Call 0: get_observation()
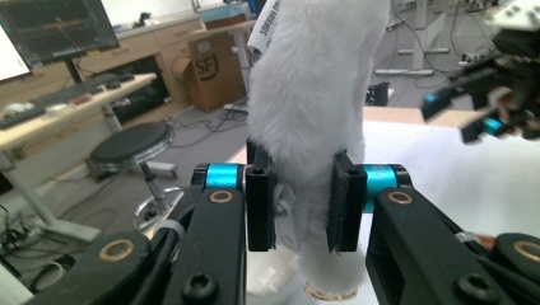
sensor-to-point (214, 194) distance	7.8 centimetres
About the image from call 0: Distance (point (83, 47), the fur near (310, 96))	187.3 centimetres
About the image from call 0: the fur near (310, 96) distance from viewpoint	8.7 centimetres
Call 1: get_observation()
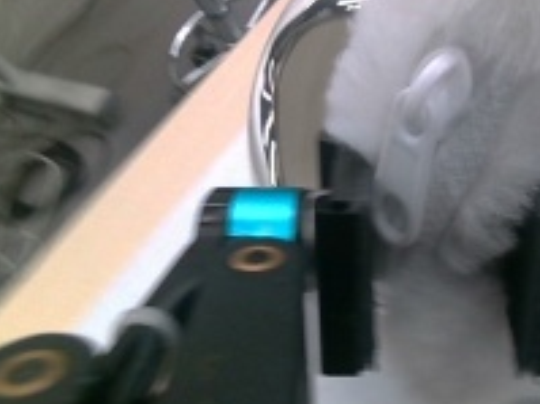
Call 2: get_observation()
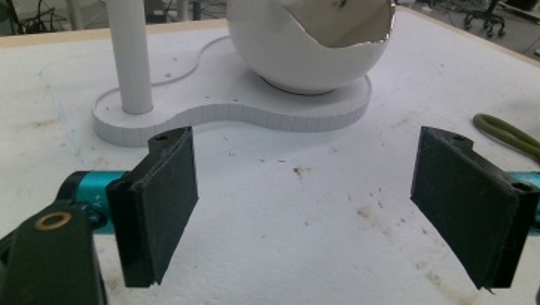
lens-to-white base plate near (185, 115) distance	23.6 centimetres
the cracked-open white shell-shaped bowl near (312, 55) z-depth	22.3 centimetres
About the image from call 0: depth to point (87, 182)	190.3 centimetres
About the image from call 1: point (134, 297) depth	27.4 centimetres
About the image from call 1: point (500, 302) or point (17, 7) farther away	Point (17, 7)
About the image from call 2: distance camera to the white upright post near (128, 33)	19.1 centimetres
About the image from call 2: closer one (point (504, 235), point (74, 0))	Point (504, 235)
